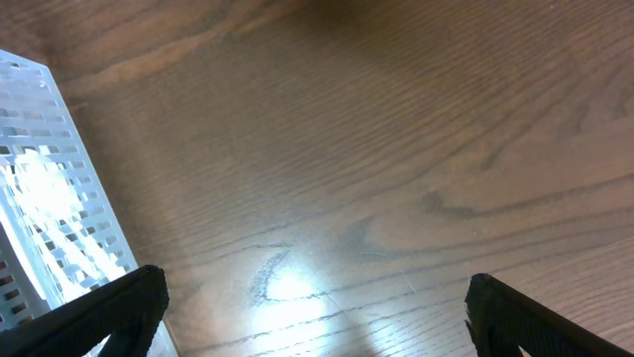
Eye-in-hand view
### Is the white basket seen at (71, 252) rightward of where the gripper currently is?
no

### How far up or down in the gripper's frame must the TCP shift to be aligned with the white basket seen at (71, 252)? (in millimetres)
Move the gripper 107 mm down.

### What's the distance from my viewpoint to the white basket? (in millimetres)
283 mm from the camera.

